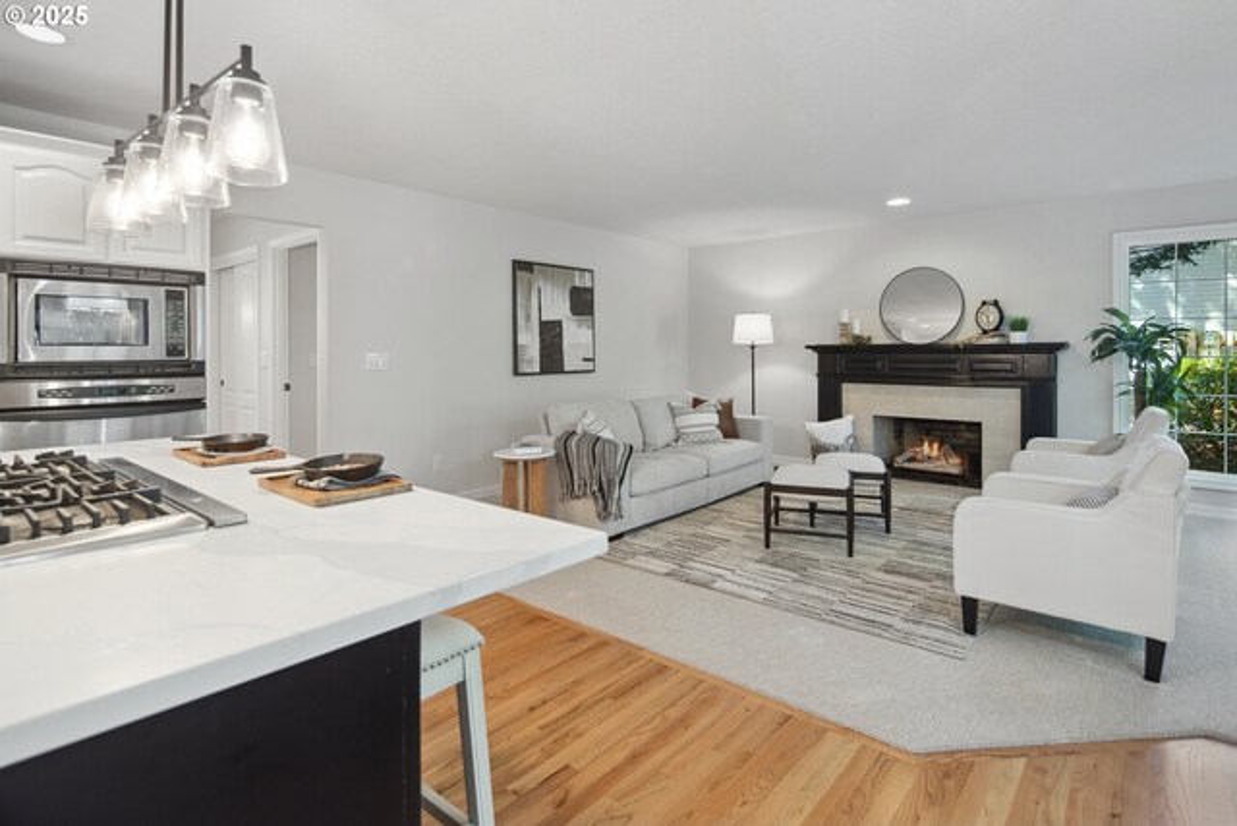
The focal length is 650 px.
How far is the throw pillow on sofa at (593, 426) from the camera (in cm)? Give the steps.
Edge pixels: (576, 426), (615, 437)
True size ~ 26.1 cm
Apparent size = sqrt((615 - 576)**2 + (437 - 426)**2) = 41 px
Distance from the camera = focal length * true size / apparent size = 650 * 26.1 / 41 = 413.8 cm
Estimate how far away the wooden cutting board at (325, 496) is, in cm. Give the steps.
Edge pixels: (261, 488), (412, 488)
True size ~ 33.5 cm
Apparent size = 412 - 261 = 151 px
Distance from the camera = focal length * true size / apparent size = 650 * 33.5 / 151 = 144.2 cm
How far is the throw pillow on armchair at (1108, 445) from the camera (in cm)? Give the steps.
Edge pixels: (1087, 452), (1124, 438)
True size ~ 23.1 cm
Apparent size = sqrt((1124 - 1087)**2 + (452 - 438)**2) = 40 px
Distance from the camera = focal length * true size / apparent size = 650 * 23.1 / 40 = 375.4 cm
